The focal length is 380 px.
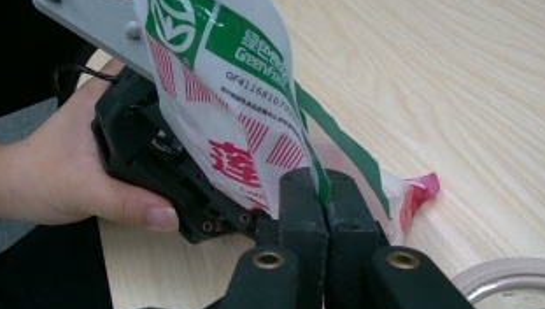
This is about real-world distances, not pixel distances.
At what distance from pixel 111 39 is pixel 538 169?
0.853 feet

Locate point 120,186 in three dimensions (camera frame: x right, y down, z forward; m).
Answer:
(-0.078, 0.017, 0.196)

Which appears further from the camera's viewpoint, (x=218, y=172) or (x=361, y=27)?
(x=361, y=27)

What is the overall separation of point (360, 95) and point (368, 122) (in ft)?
0.10

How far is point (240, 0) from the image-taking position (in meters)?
0.09

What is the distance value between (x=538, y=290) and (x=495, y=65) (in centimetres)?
24.2

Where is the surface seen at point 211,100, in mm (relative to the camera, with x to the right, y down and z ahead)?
(-21, -18, 132)

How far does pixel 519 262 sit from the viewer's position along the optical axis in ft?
0.40

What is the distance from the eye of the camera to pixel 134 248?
25.7cm

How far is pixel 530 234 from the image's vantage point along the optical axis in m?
0.22

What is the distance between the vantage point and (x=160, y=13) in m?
0.12

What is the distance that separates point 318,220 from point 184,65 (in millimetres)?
75

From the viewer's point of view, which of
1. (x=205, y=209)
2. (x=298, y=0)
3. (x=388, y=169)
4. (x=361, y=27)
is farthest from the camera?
(x=298, y=0)

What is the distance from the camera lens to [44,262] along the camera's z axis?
0.38m

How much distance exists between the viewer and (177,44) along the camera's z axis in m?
0.12

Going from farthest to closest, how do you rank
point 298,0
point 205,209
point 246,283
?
point 298,0 → point 205,209 → point 246,283

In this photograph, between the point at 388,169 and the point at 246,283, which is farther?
the point at 388,169

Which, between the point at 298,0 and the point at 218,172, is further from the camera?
the point at 298,0

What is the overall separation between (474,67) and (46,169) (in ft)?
1.04

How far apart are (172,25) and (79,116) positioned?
0.12 m

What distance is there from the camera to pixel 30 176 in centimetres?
20.9

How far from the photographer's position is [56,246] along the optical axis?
1.298ft

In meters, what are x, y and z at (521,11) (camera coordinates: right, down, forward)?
(0.230, -0.132, 0.352)
